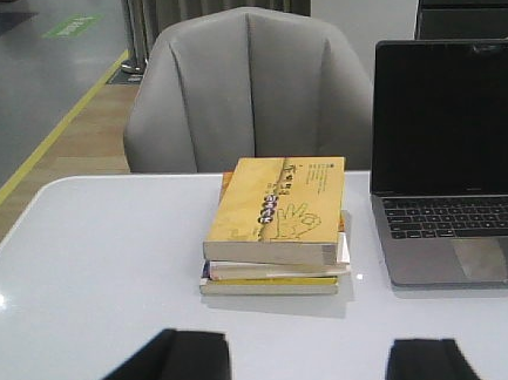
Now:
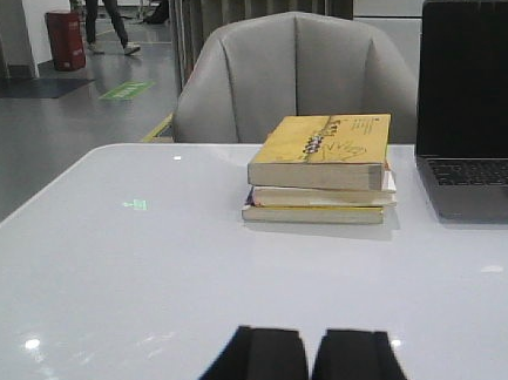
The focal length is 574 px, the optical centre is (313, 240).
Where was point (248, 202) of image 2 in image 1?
[204, 274]
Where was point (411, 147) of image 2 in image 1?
[367, 176]
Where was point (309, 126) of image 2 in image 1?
[264, 174]
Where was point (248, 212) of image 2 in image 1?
[205, 287]
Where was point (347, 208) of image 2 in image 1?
[303, 280]
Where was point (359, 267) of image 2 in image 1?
[314, 359]
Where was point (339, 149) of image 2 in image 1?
[294, 217]
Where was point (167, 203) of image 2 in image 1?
[123, 269]
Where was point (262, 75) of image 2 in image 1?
[215, 79]
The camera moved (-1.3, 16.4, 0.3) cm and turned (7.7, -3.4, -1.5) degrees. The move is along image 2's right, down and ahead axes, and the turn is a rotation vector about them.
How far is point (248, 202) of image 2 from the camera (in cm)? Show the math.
In image 1: (204, 274)
Lens distortion: small
Corrected for the turn = (204, 274) rotated by (-7.7, 3.4, 1.5) degrees = (236, 349)
Parallax in y = 349 - 202 = 147 px
Pixels from centre = 349 - 240 = 109 px
Depth = (focal length * move down - pixels from centre * move ahead) / parallax = (574 * 16.4 - 109 * 0.3) / 147 = (9413.6 - 32.7) / 147 = 9380.9 / 147 = 63.8 cm
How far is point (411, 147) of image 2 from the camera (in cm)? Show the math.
In image 1: (367, 176)
Lens distortion: small
Corrected for the turn = (367, 176) rotated by (-7.7, 3.4, 1.5) degrees = (402, 255)
Parallax in y = 255 - 147 = 108 px
Pixels from centre = 255 - 240 = 15 px
Depth = (focal length * move down - pixels from centre * move ahead) / parallax = (574 * 16.4 - 15 * 0.3) / 108 = (9413.6 - 4.5) / 108 = 9409.1 / 108 = 87.1 cm
